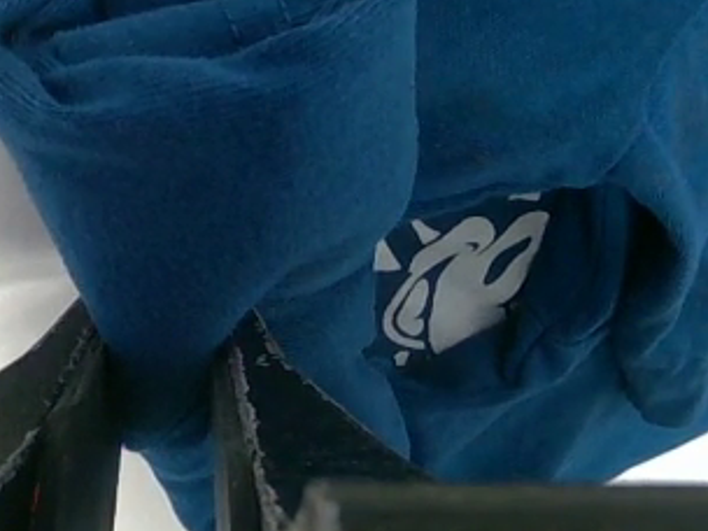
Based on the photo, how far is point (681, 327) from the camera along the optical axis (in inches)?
9.07

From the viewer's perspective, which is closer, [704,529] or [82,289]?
[704,529]

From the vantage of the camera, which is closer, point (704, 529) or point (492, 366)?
point (704, 529)

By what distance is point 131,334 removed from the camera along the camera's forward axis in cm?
12.3

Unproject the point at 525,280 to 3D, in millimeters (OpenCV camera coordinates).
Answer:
(37, 3, 210)

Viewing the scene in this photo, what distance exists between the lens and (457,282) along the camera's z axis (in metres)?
0.20

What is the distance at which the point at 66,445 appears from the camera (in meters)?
0.08

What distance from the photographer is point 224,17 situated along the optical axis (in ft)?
0.38

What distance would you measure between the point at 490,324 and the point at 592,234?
0.101ft

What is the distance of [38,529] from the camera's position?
70 millimetres

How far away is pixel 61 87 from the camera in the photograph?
0.11 m

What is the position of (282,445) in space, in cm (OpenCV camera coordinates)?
(-0.7, 1.6, 8.3)

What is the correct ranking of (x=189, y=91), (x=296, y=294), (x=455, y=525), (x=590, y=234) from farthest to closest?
(x=590, y=234) → (x=296, y=294) → (x=189, y=91) → (x=455, y=525)

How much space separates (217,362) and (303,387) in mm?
20

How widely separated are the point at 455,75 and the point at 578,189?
0.164 feet

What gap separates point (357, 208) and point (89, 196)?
39 millimetres

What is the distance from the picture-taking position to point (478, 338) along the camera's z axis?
215 millimetres

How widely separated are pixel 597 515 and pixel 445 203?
13.6 cm

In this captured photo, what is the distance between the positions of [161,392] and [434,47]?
0.07 m

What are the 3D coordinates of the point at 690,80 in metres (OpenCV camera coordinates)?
(0.063, -0.036, 0.183)

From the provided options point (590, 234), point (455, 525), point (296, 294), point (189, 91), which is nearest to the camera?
point (455, 525)

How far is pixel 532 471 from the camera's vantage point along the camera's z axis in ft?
0.81
